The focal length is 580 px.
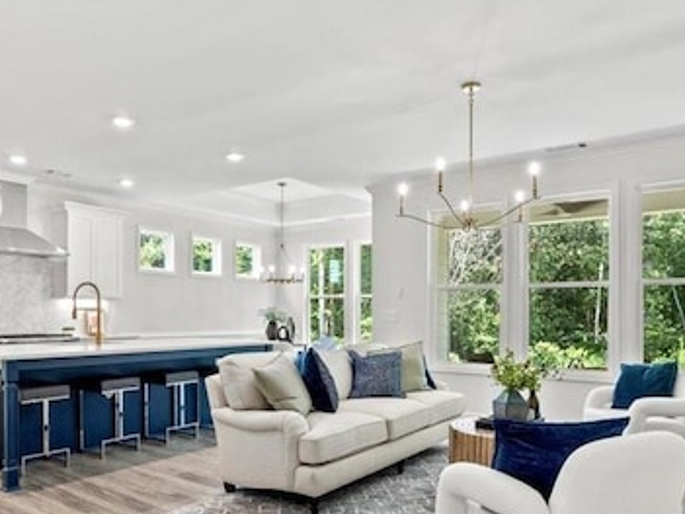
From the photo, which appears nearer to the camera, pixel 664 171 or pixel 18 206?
pixel 664 171

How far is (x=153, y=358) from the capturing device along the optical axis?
5139mm

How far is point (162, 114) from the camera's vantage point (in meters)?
4.79

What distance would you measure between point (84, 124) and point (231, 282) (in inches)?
194

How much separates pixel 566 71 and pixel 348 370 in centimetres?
279

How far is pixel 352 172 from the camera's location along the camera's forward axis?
683 cm

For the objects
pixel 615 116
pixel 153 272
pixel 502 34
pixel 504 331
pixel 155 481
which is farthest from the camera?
pixel 153 272

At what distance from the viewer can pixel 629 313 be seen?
5632 mm

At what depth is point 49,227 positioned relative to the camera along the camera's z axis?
23.9 feet

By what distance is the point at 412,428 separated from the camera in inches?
173

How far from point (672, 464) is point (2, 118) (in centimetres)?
520

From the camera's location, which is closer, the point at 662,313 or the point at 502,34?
the point at 502,34

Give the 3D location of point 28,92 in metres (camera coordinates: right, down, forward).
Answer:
(-2.30, -1.19, 4.29)

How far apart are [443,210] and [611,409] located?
3180 millimetres

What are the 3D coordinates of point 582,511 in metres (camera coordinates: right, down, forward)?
(0.84, 0.89, 1.98)

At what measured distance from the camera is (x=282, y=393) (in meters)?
3.82

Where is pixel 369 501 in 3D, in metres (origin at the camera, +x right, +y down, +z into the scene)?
(0.18, 1.61, 3.70)

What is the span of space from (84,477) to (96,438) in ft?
3.08

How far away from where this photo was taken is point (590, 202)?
6.04 meters

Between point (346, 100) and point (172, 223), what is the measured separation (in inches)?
200

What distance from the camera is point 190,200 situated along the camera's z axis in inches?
337

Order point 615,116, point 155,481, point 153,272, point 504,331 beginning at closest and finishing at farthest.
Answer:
point 155,481
point 615,116
point 504,331
point 153,272

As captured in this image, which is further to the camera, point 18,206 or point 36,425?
point 18,206
